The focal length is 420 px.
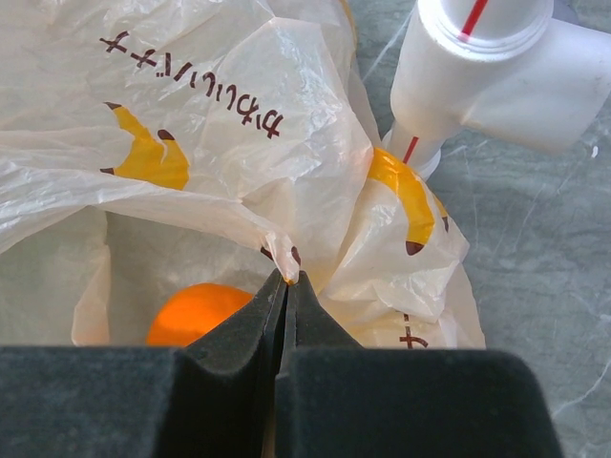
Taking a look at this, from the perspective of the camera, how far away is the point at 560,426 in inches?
9.59

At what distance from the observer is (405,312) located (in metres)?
0.150

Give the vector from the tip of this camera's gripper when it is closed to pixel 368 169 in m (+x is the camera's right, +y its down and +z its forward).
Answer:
(0.029, -0.040, 0.004)

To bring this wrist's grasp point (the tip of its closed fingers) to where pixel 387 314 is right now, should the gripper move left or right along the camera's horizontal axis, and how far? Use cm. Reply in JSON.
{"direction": "right", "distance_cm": 3.6}

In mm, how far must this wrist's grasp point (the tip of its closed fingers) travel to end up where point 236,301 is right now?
72

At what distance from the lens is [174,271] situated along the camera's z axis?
23.2 centimetres

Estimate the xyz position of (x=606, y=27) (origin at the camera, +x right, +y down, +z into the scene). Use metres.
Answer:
(0.208, -0.139, 0.282)

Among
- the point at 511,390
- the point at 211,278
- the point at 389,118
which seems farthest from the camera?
the point at 389,118

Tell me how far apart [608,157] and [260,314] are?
0.276m

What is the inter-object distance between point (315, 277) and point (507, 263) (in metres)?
0.167

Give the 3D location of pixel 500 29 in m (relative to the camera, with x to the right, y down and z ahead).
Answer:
(0.046, -0.047, 0.097)

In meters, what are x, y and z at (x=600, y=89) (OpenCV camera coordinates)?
(0.080, -0.038, 0.111)

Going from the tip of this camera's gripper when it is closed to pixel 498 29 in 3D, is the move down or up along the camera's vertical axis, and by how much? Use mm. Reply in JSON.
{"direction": "up", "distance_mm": 65}

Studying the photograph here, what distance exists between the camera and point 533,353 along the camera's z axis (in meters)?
0.252

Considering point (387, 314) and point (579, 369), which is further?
point (579, 369)

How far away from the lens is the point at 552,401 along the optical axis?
0.246 meters

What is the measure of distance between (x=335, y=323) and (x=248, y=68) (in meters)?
0.118

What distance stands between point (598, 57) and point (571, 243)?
183 millimetres

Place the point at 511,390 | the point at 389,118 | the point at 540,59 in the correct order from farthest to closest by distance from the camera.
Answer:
the point at 389,118 > the point at 540,59 > the point at 511,390

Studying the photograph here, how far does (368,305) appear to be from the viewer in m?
0.153

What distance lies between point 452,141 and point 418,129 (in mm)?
133

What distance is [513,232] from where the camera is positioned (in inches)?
10.41

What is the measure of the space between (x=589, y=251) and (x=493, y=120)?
0.612 ft

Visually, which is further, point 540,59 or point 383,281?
point 383,281

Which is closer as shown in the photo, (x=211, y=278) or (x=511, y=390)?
(x=511, y=390)

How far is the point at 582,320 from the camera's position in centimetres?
25.2

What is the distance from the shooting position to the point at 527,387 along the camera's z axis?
32mm
